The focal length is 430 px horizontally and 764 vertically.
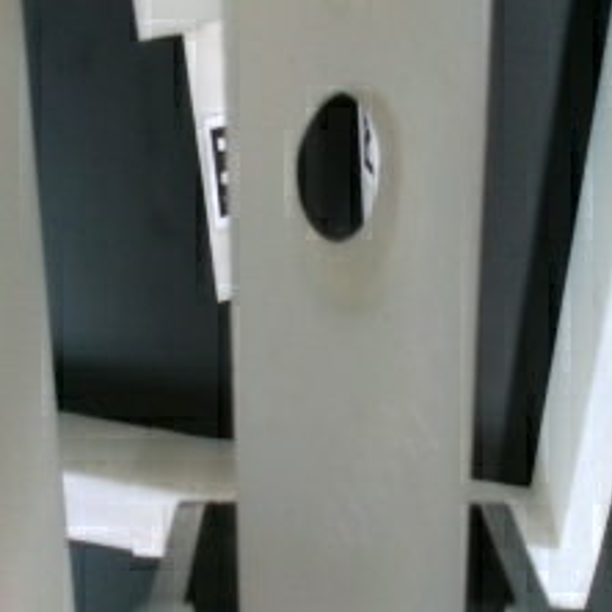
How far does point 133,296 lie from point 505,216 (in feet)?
0.599

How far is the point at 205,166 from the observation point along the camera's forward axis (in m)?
0.177

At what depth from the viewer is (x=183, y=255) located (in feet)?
0.701

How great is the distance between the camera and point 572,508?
205 millimetres

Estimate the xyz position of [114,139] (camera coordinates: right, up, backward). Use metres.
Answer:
(-0.089, 0.044, -0.204)

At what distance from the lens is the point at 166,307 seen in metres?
0.219

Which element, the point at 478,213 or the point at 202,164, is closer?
the point at 202,164

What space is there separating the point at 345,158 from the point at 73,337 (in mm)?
146

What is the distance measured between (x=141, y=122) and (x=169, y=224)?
0.029 metres

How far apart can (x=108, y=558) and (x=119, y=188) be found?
0.386 feet

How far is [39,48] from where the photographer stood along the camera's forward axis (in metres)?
0.196

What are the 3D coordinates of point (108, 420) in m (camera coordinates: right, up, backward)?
(-0.103, -0.034, -0.230)

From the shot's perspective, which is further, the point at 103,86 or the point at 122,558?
the point at 122,558

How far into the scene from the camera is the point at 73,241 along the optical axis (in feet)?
0.699

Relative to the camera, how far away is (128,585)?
9.76 inches

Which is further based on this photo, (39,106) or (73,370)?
(73,370)

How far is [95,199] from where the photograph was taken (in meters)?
0.209

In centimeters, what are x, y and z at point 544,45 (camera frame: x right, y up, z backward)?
(10.6, 6.5, -19.3)

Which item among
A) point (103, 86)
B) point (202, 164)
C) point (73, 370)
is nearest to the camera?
point (202, 164)

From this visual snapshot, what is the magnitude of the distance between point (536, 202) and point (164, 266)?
0.180m

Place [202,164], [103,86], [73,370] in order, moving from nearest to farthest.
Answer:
[202,164] → [103,86] → [73,370]

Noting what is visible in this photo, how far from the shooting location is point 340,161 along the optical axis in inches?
8.03

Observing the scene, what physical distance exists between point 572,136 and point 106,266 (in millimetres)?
224
